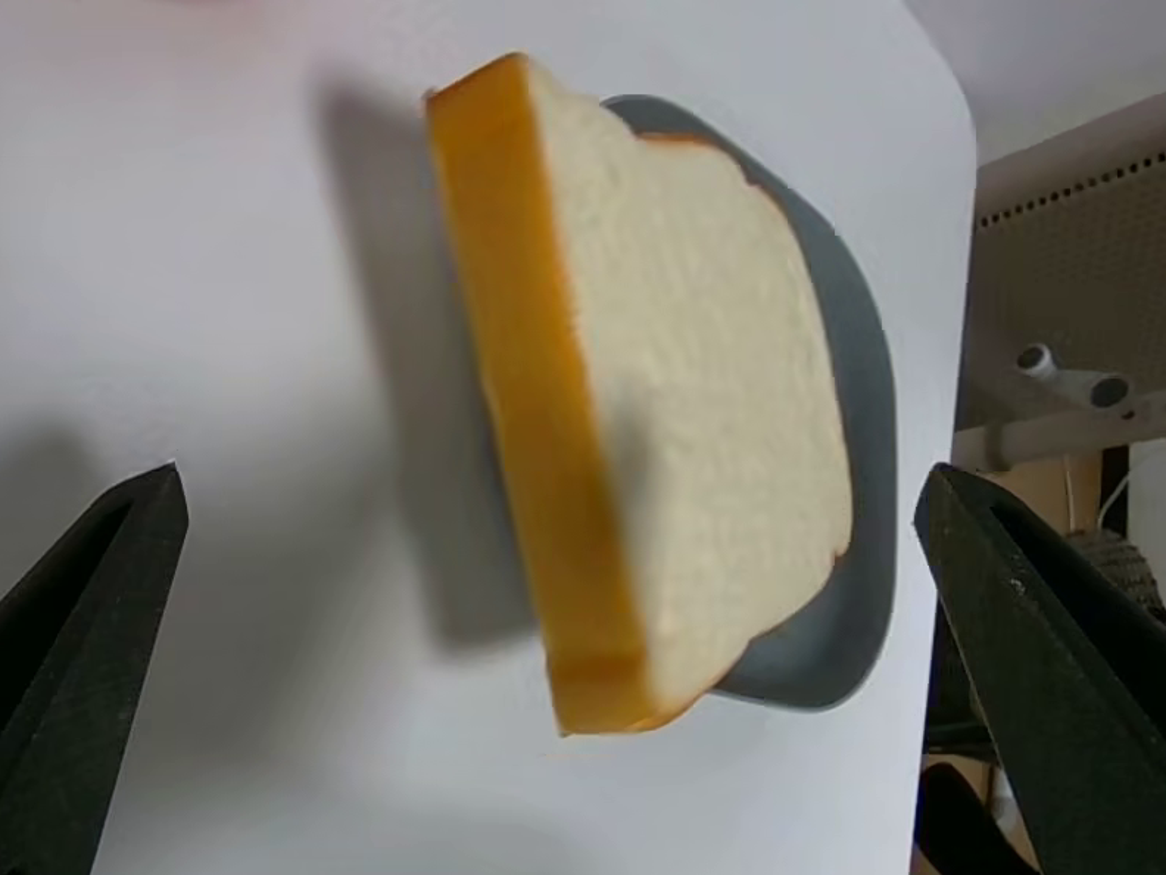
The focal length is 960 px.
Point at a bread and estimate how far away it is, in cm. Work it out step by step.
Pixel: (694, 414)
Edge pixels: (594, 100), (724, 673)
Apparent size = √((724 − 594)² + (673 − 100)²) = 588 px
Physical size ≈ 10.3 cm
Distance = focal length × physical size / apparent size = 960 × 10.3 / 588 = 16.8 cm
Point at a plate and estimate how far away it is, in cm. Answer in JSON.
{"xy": [863, 441], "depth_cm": 26.8}
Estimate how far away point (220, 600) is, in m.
0.164
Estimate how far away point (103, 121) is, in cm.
16.4
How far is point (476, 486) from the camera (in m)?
0.205
